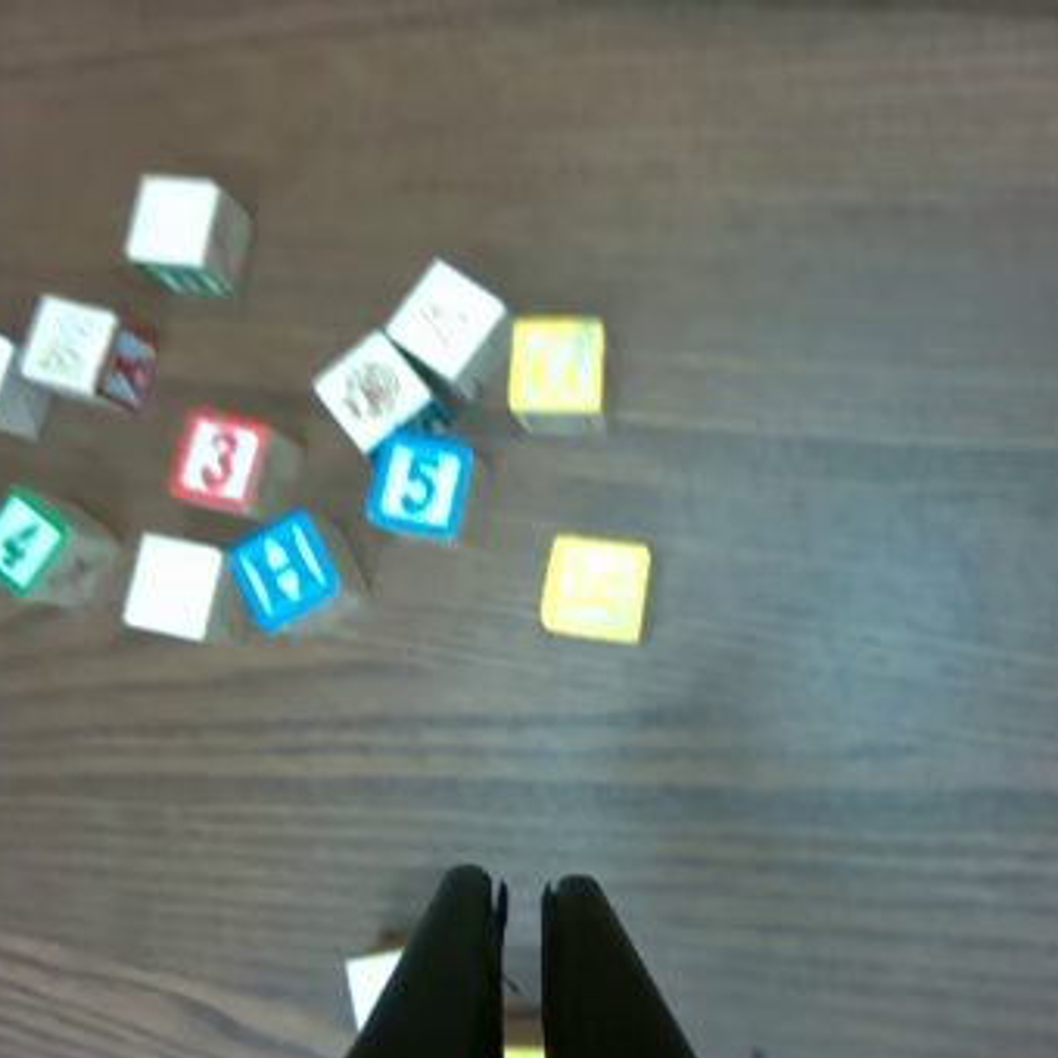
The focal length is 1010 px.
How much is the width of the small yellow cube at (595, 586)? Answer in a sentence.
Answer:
In reality, the small yellow cube at (595, 586) is 0.031 m wide.
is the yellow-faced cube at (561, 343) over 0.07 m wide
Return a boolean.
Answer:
false
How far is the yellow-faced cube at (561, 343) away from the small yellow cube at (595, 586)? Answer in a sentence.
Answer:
The distance separating the yellow-faced cube at (561, 343) and the small yellow cube at (595, 586) is roughly 0.080 m.
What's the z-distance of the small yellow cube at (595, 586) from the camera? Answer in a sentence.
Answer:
From the lens, the small yellow cube at (595, 586) is about 0.312 m away.
